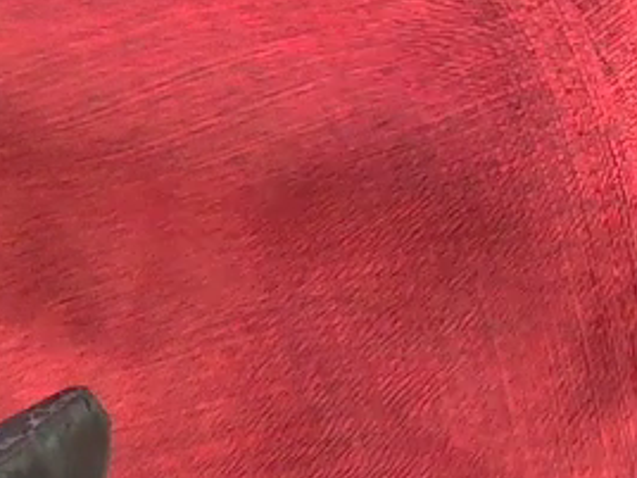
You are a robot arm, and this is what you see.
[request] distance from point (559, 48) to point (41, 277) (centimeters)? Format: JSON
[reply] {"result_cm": 9.3}
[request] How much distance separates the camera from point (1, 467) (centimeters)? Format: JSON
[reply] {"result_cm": 11.1}
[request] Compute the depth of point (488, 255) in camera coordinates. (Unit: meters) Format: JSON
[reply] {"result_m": 0.151}
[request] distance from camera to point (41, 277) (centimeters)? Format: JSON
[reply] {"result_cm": 16.0}
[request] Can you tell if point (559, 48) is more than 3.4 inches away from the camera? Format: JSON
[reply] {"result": true}
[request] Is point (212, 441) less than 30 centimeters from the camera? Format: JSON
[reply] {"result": true}
